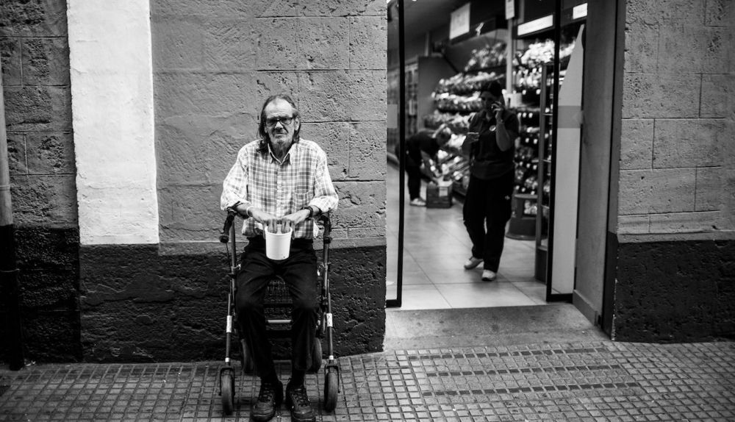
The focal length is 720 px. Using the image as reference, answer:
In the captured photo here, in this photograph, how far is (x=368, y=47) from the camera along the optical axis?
4.94 metres

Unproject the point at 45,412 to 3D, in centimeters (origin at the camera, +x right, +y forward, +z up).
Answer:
(-194, 434, -121)

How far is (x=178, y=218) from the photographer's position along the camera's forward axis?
5.00m

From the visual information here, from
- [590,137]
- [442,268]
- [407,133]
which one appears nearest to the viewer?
[590,137]

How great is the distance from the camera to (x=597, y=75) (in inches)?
223

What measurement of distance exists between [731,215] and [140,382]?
14.7 ft

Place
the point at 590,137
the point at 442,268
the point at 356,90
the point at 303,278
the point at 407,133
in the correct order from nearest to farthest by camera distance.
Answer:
the point at 303,278
the point at 356,90
the point at 590,137
the point at 442,268
the point at 407,133

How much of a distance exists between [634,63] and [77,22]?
12.7ft

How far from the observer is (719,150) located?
543cm

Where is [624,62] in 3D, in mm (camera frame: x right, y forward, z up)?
(1866, 5238, 1081)

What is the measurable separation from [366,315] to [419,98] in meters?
13.1

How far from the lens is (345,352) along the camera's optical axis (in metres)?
5.21

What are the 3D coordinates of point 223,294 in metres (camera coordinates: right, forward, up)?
(-1.00, 5.04, -0.58)

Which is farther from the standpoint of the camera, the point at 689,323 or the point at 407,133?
the point at 407,133

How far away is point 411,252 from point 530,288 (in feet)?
6.51

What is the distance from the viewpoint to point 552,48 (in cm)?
941

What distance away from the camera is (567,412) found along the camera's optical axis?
14.4ft

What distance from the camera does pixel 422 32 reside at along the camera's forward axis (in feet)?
63.1

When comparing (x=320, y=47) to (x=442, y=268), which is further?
(x=442, y=268)

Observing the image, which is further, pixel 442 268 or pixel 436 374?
pixel 442 268

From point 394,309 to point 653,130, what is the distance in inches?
95.2

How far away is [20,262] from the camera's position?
4.99 metres

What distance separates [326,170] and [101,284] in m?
1.87
